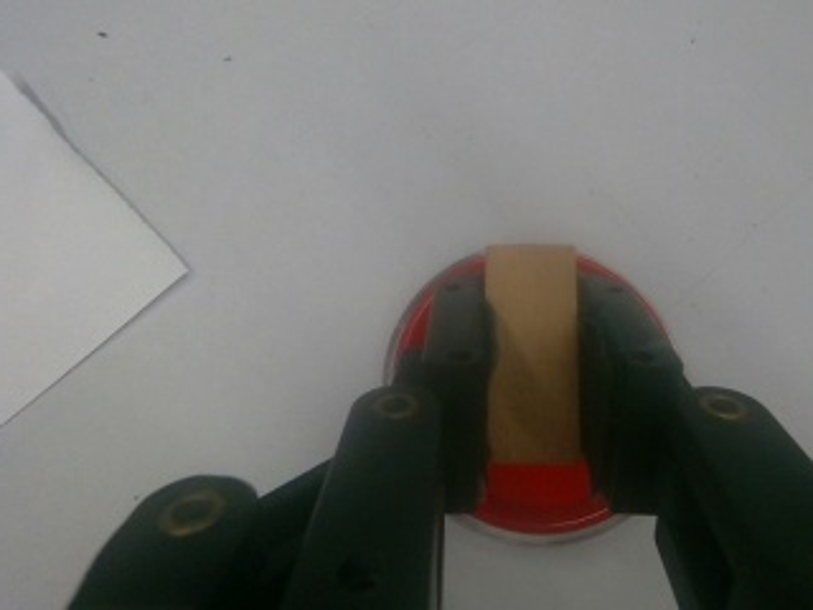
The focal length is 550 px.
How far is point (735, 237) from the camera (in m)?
0.180
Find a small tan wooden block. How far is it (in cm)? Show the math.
Pixel: (532, 273)
Edge pixels: (531, 247), (535, 460)
Size in pixels = sqrt((535 - 531)^2 + (460 - 247)^2) = 213 px
Real size ≈ 3.9 cm
Depth = focal length * real size / size in pixels = 550 * 3.9 / 213 = 10.1 cm
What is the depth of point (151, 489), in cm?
14.2
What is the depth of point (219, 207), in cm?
17.2
